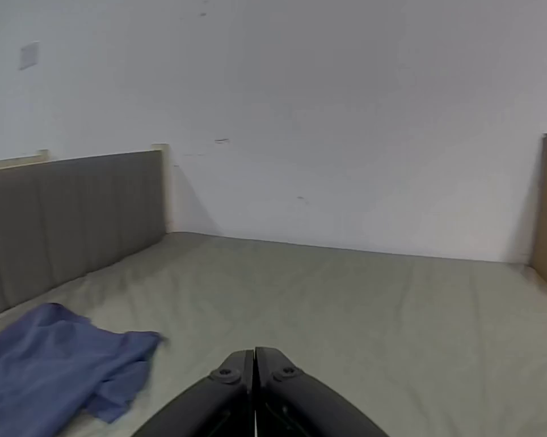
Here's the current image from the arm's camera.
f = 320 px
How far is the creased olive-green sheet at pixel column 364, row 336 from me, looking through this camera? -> 0.661 m
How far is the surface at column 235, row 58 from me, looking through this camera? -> 1.192 m
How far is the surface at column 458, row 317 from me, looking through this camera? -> 0.712 m
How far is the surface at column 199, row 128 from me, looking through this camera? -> 1.312 m
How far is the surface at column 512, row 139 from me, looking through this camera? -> 0.911 m
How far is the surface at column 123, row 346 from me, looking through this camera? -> 0.574 m
